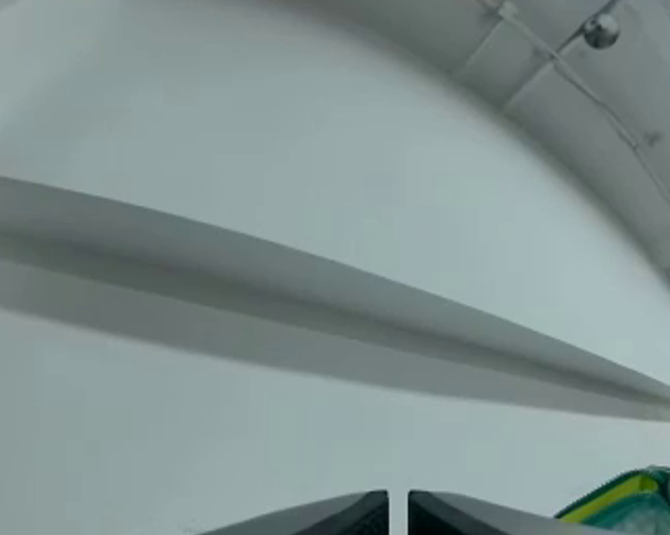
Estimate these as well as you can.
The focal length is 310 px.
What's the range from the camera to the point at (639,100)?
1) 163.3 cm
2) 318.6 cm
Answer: 1) 163.3 cm
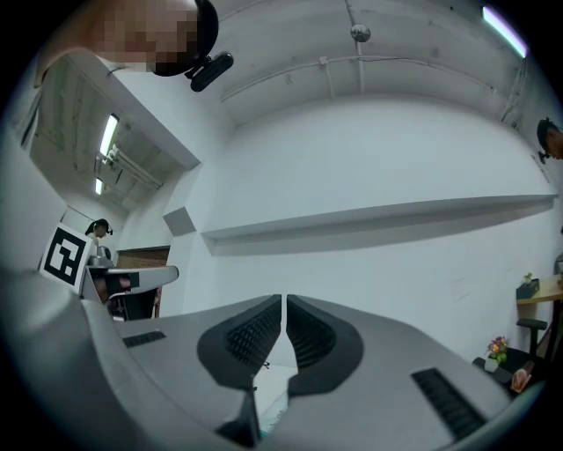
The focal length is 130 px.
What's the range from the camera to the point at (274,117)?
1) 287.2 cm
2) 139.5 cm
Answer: 2) 139.5 cm
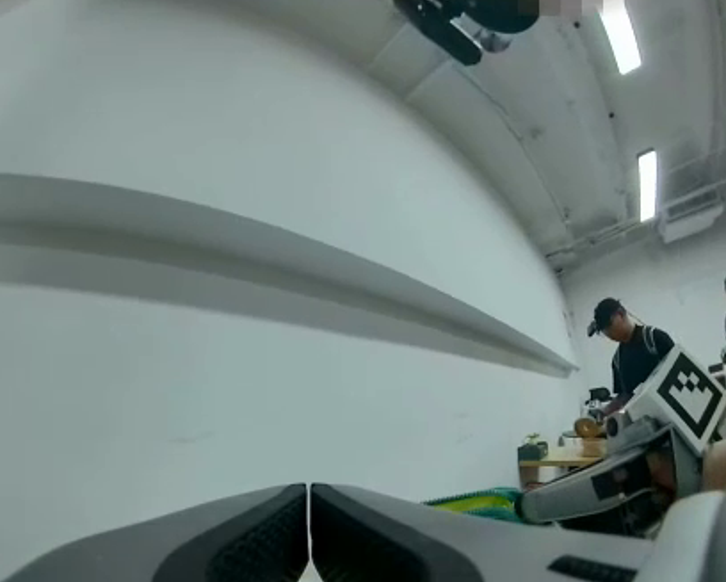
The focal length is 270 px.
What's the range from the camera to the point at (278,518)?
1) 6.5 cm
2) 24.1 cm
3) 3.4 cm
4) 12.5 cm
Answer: 1) 6.5 cm
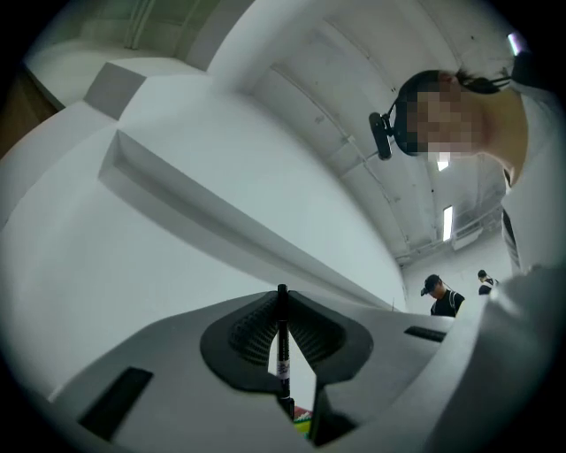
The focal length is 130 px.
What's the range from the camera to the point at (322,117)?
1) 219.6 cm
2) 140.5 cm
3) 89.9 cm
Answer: 2) 140.5 cm
